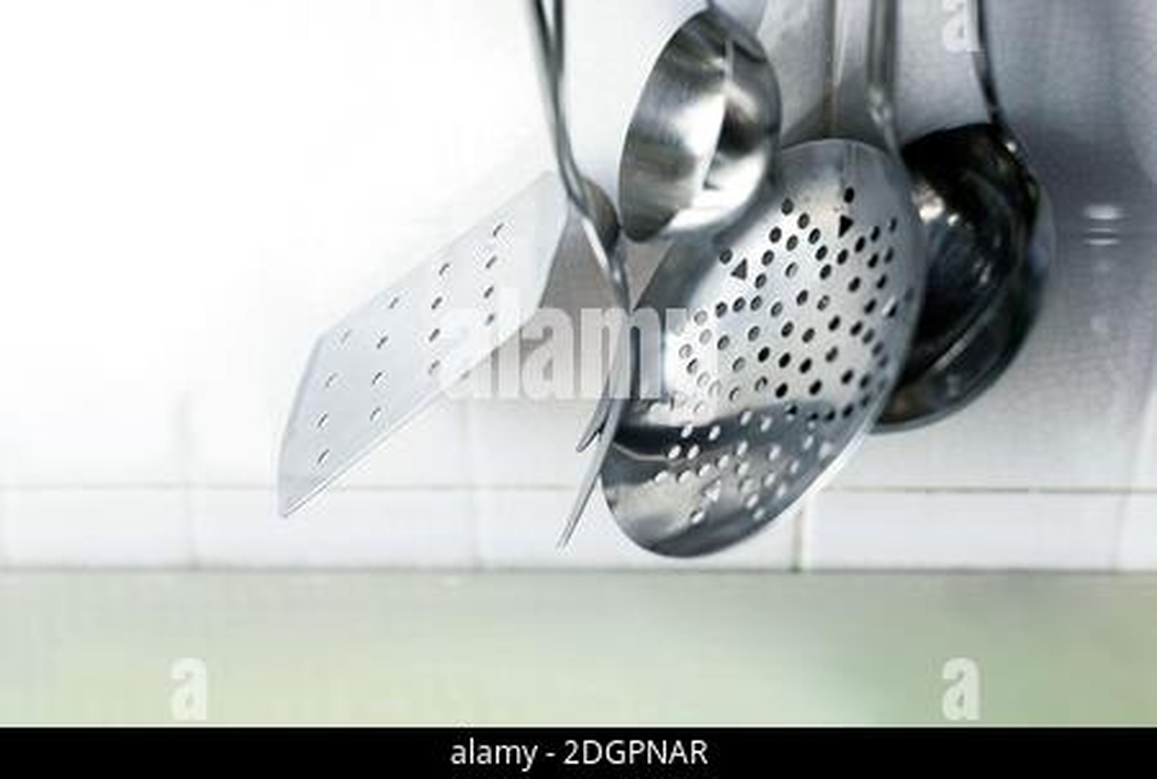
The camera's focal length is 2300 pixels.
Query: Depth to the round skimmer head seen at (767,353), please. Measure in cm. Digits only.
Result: 57
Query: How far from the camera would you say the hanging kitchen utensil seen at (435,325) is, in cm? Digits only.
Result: 57
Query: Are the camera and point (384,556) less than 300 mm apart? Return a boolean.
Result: False
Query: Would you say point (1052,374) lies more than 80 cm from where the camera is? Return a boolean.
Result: False
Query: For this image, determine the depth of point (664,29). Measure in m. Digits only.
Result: 0.57
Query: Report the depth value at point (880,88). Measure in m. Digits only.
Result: 0.57
